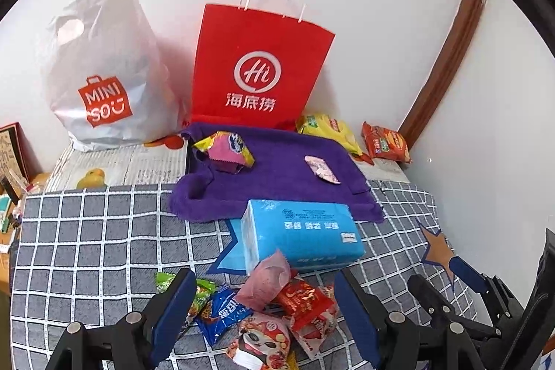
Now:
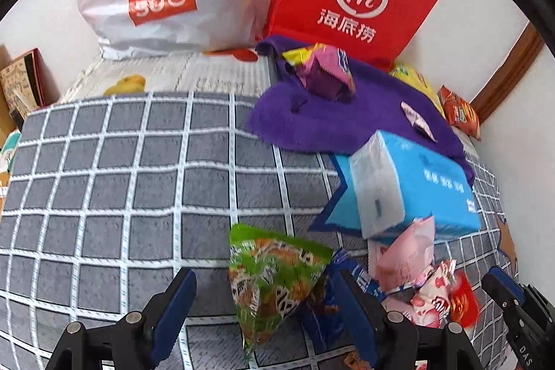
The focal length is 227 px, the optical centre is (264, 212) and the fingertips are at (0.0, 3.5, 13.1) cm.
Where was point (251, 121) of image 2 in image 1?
[170, 205]
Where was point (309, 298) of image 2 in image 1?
[201, 314]
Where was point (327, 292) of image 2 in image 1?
[212, 310]
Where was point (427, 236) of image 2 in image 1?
[279, 267]
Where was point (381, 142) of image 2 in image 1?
[250, 208]
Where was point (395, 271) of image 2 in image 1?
[252, 296]
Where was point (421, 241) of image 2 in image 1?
[275, 274]
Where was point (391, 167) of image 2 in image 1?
[253, 226]
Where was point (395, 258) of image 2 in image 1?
[250, 287]
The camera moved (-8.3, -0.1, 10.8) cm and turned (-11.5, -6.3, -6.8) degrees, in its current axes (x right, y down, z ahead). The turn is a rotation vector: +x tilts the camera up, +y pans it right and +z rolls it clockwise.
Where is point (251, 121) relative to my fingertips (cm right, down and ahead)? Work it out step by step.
In image 1: (170, 205)
Lens distortion: too large to triangulate
Depth ≈ 20.2 cm
Right of the camera ≈ -1.2 cm
Down from the camera ≈ -8.6 cm
Offset = (right, down, depth) − fingertips = (-1.2, -8.6, 20.2) − (0.0, 3.5, 13.1) = (-1.2, -12.1, 7.1) cm
Would closing now pinch that exact spot? no
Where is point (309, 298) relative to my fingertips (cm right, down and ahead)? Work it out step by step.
In image 1: (201, 314)
Lens distortion: too large to triangulate
Depth ≈ 14.3 cm
Right of the camera ≈ 3.0 cm
Down from the camera ≈ 5.8 cm
Offset = (right, down, depth) − fingertips = (3.0, 5.8, 14.3) − (0.0, 3.5, 13.1) = (3.0, 2.3, 1.2) cm
Would closing now pinch that exact spot? no
